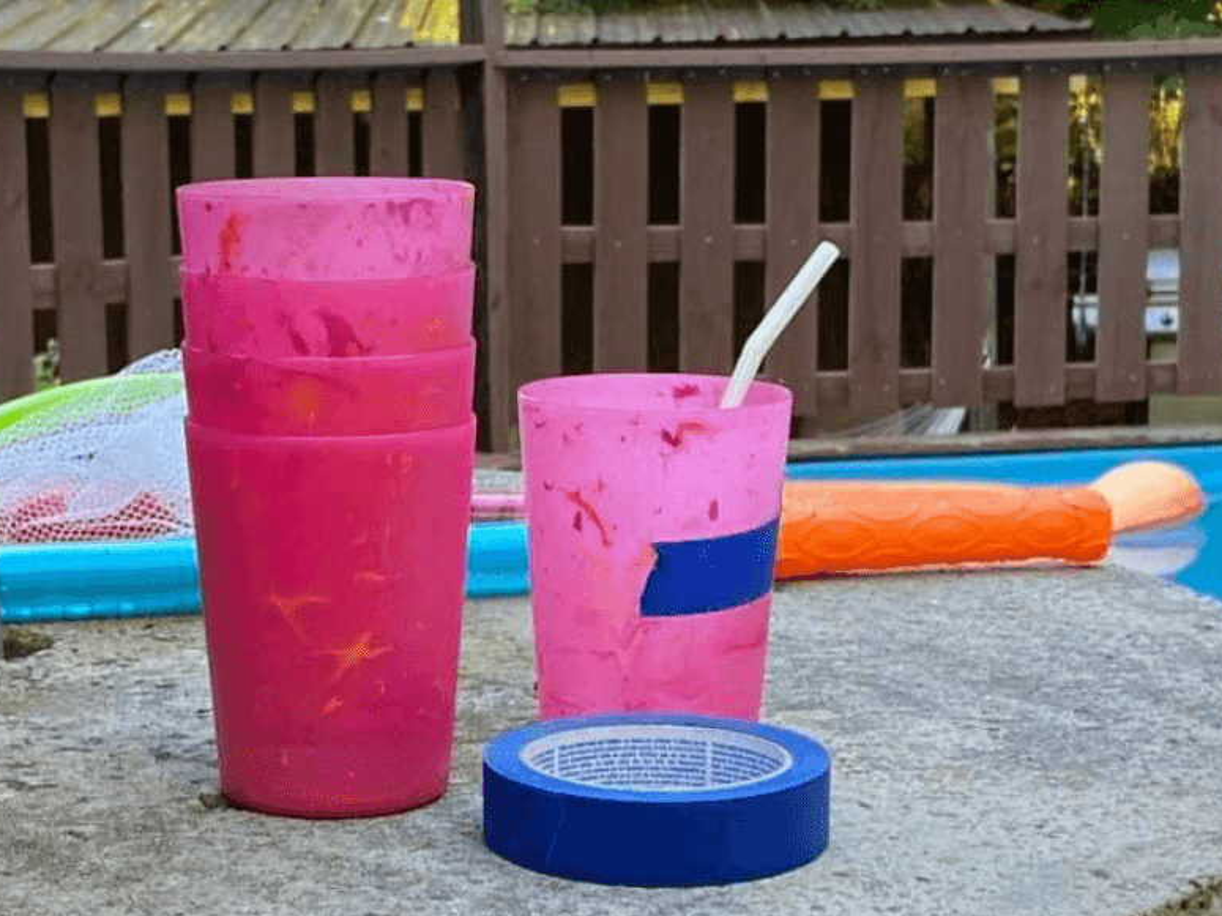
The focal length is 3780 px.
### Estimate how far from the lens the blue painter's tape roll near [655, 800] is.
1.18 metres

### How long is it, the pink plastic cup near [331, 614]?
0.12 metres

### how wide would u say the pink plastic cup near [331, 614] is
0.08 metres

